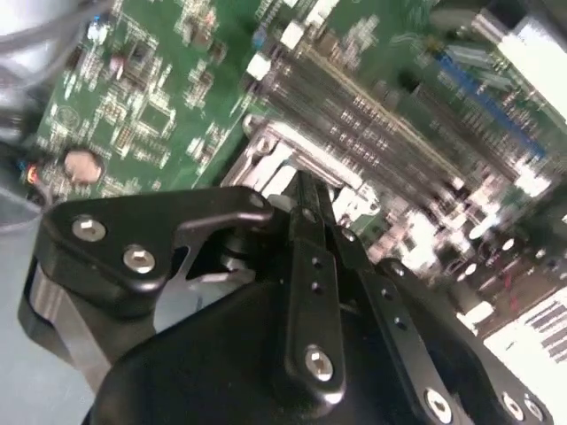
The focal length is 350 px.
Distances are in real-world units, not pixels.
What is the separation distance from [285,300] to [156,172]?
0.16 m

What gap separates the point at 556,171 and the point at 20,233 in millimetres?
326

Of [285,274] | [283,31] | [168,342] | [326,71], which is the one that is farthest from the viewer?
[326,71]

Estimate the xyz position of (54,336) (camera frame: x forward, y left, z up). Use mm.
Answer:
(76, 50, -28)

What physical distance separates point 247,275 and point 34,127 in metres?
0.18

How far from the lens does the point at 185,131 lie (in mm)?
201

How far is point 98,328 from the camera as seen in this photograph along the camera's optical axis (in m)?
0.07

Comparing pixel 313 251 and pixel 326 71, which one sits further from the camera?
pixel 326 71

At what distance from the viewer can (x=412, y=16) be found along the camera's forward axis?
0.569 feet

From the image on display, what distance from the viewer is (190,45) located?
0.18 m

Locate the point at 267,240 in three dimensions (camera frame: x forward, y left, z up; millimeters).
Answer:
(113, 5, -10)

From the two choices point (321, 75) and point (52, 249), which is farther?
point (321, 75)

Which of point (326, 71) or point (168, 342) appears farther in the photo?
point (326, 71)

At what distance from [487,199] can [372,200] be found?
0.08 metres

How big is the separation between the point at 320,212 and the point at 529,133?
0.500 feet

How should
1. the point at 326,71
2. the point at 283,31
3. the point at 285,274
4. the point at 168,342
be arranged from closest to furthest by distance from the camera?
the point at 168,342 → the point at 285,274 → the point at 283,31 → the point at 326,71

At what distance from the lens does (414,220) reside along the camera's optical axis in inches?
9.25

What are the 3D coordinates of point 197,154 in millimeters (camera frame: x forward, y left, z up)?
(209, 51, 33)

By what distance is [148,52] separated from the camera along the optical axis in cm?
17.9

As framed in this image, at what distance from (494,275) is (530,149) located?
0.292 ft

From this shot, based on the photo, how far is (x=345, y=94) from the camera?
190 mm

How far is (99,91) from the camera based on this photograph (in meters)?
0.19

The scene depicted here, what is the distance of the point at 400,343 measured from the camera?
7.5 cm
